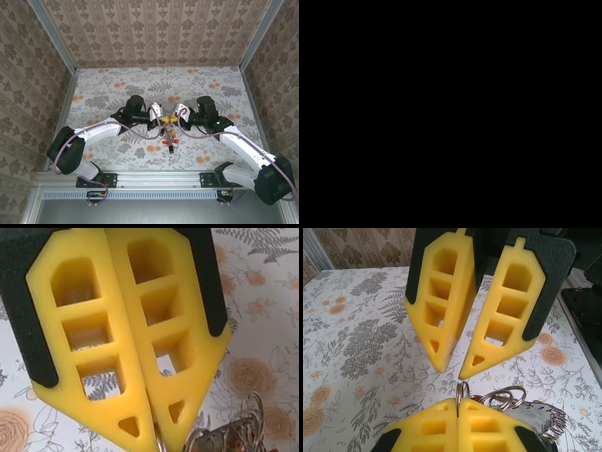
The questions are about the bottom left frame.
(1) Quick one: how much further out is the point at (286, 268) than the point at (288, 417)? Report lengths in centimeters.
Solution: approximately 9.2 centimeters
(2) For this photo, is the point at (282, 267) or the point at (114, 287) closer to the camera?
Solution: the point at (114, 287)
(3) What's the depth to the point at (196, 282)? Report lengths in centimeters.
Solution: approximately 9.7 centimeters
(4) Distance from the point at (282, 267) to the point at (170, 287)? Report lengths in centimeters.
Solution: approximately 33.0 centimeters
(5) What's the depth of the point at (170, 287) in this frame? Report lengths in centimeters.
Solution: approximately 9.6 centimeters
